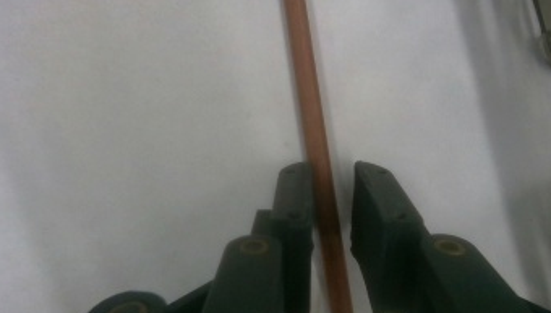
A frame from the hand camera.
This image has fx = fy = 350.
Between the chopstick seen at (302, 70) and point (472, 248), which is nearer the lens?
=> Point (472, 248).
Between point (140, 205) and point (247, 245), which is nearer the lens?
=> Point (247, 245).
Between point (36, 112) and point (381, 307), which is nearer the lens?
=> Point (381, 307).
Please estimate how far point (260, 190) lies from the chopstick seen at (302, 70). (in cm)
=> 4.0 cm.
Compute the depth of point (260, 190) in camera coordinates. (in cm)
=> 11.3 cm.
How far back from the lens is point (4, 96) (cm)?
=> 11.3 cm.
